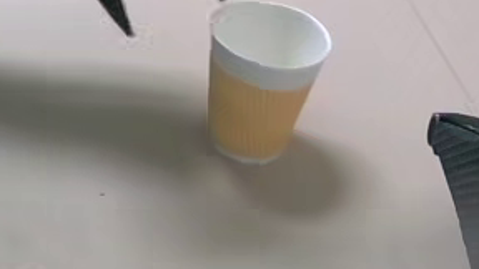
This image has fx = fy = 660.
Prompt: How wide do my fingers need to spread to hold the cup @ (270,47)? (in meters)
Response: Roughly 0.060 meters.

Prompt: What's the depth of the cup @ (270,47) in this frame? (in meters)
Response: Roughly 0.420 meters.

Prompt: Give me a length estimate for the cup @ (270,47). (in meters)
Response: Roughly 0.102 meters.

